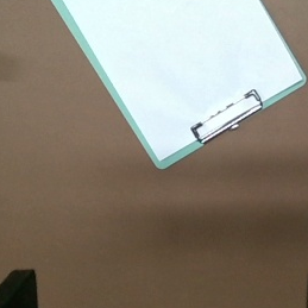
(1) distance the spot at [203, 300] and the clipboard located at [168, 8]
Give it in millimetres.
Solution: 385 millimetres
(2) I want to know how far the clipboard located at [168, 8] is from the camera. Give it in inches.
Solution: 22.1 inches
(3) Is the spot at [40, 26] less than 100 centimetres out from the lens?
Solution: yes
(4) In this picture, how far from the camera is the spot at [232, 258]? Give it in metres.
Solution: 0.612 metres
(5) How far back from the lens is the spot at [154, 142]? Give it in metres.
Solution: 0.596 metres
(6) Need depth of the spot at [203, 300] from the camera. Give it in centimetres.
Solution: 62.9 centimetres
